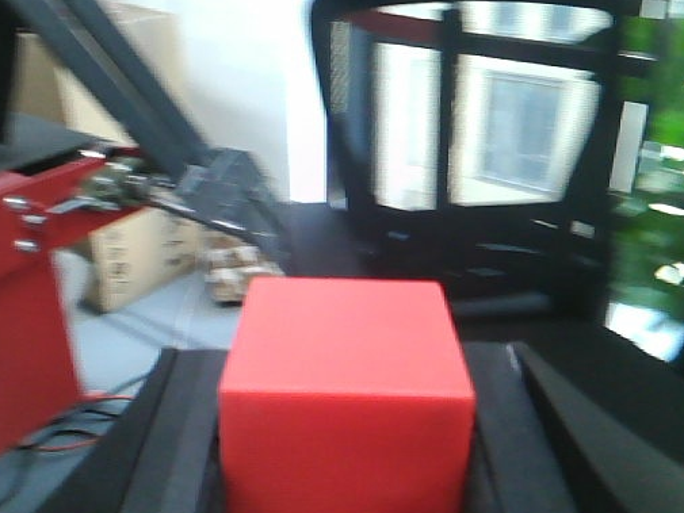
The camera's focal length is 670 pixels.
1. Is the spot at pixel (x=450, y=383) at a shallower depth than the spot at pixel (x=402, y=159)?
Yes
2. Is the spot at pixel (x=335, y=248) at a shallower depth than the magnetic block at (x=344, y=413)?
No
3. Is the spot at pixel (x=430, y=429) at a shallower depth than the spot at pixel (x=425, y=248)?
Yes
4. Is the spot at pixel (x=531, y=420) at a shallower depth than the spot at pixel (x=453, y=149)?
Yes
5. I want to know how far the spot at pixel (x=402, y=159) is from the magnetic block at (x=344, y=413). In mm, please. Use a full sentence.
Measured in 3D, the distance from the spot at pixel (x=402, y=159) to the magnetic block at (x=344, y=413) is 982 mm.
